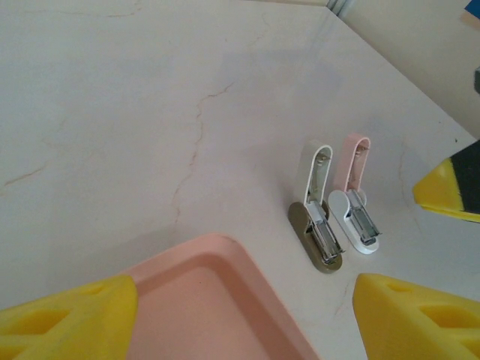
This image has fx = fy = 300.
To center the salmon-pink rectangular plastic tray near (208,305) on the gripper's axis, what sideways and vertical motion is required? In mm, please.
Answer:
Left 24 mm; down 95 mm.
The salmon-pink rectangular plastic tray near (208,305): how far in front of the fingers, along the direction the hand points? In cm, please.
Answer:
8 cm.
